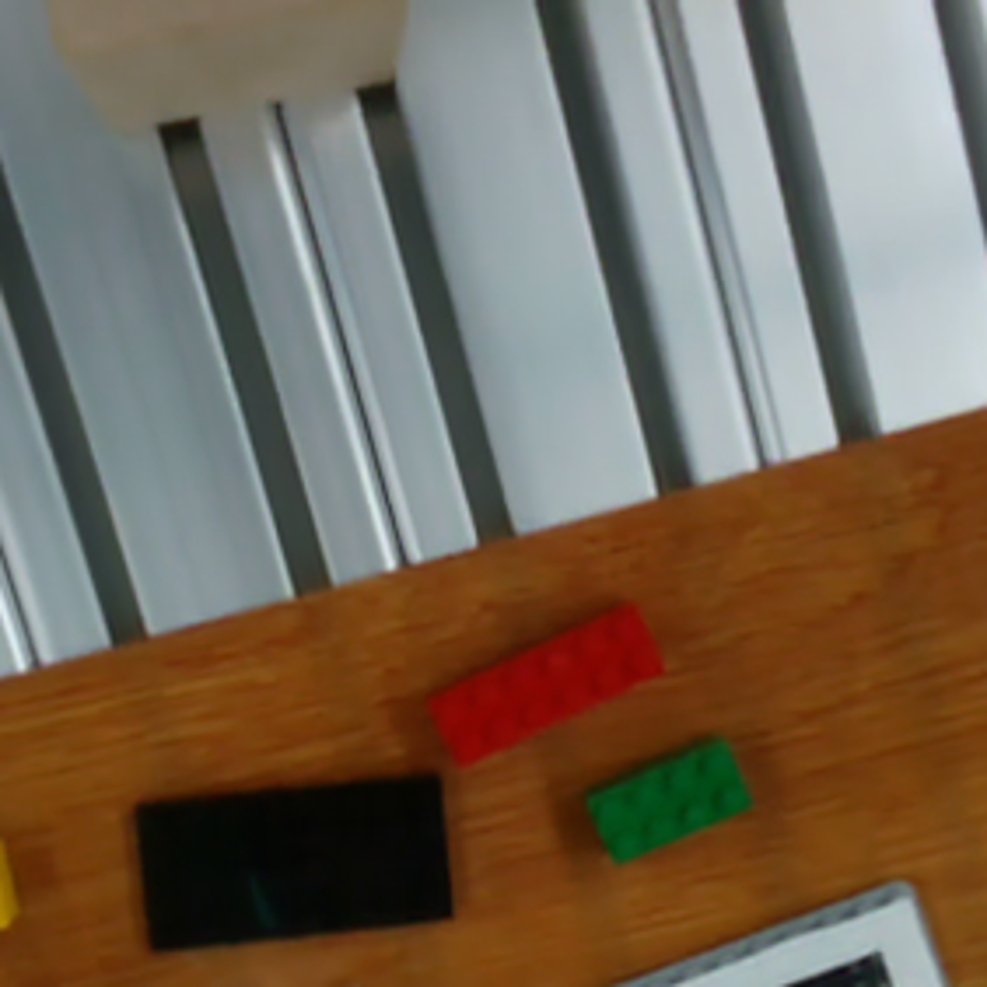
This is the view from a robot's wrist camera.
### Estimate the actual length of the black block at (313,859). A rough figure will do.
~63 mm

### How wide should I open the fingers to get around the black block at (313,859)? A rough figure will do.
~30 mm

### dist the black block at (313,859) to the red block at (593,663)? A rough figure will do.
~71 mm

